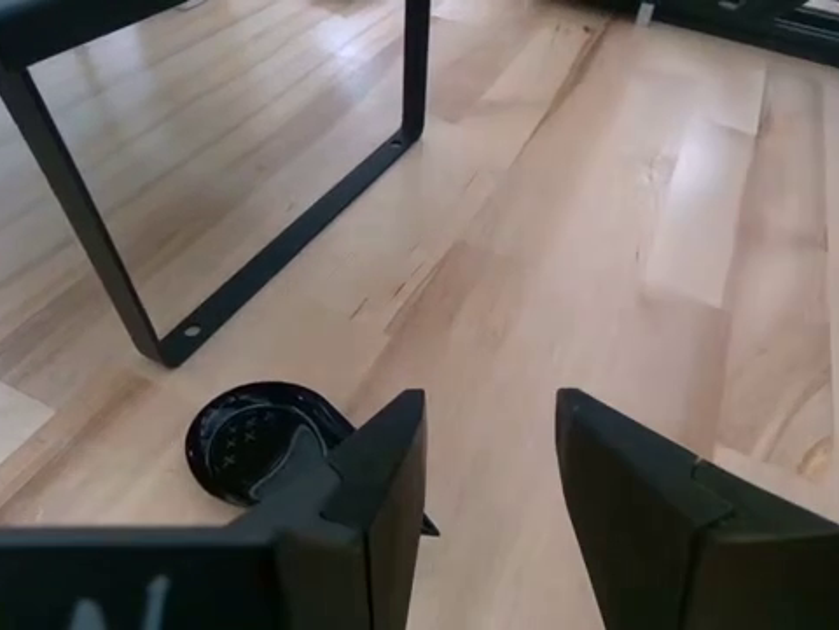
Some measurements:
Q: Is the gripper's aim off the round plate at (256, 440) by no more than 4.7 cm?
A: No.
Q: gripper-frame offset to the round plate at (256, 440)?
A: 7.7 cm to the left, 5.3 cm down and 7.8 cm forward.
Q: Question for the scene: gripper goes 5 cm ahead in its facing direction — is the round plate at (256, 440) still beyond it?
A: Yes.
